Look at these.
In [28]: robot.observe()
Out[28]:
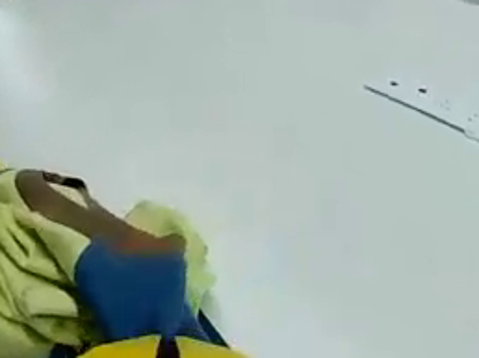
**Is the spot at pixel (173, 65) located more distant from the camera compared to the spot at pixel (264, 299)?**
yes

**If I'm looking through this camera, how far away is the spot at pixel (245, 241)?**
0.248 m

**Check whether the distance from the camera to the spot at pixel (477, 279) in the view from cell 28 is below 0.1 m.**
no

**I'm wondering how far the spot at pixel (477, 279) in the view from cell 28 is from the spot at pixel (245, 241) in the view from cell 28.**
0.155 m

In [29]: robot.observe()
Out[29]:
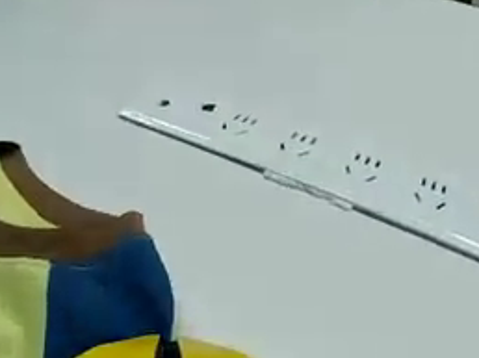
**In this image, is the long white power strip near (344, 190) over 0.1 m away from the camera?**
yes

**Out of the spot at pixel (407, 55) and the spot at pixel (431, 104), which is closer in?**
the spot at pixel (431, 104)

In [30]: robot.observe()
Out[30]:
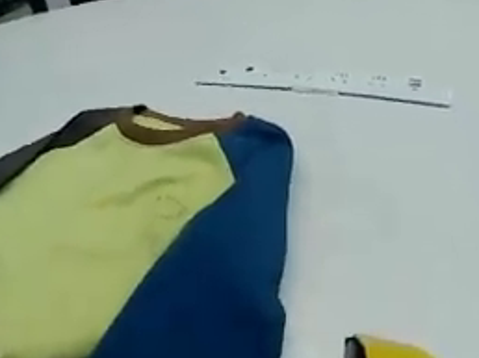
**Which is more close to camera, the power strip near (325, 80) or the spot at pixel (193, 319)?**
the spot at pixel (193, 319)

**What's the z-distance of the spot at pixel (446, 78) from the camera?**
0.383 m

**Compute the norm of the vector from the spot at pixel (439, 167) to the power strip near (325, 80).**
0.177 m

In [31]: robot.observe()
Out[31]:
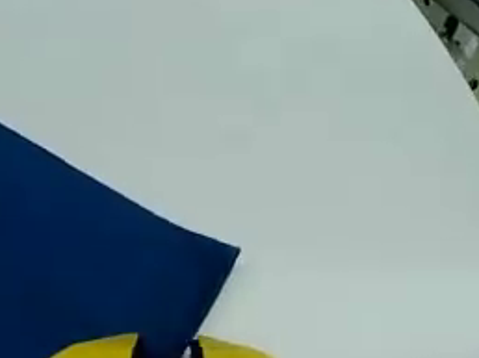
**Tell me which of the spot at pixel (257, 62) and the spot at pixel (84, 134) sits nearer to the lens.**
the spot at pixel (84, 134)

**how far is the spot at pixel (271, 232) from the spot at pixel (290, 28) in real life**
0.179 m

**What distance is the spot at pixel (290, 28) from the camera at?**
0.281 m

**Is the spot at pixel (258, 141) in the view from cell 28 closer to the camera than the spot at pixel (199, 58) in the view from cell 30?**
yes

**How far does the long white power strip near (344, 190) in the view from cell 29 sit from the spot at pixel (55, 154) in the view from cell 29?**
0.180 m

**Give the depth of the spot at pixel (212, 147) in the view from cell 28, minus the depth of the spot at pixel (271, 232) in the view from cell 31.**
0.165 m

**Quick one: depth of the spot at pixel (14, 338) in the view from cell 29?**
0.126 m

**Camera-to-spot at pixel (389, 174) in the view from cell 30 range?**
0.287 m

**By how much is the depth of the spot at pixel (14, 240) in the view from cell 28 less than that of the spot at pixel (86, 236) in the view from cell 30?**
0.080 m

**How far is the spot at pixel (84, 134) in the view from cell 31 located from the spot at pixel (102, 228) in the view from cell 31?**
0.055 m

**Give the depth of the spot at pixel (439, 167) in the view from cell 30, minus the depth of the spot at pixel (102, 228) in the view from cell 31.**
0.141 m

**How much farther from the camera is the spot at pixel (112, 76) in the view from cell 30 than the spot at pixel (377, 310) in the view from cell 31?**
0.377 m

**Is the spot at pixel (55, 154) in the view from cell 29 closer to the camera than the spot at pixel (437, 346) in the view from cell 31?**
no

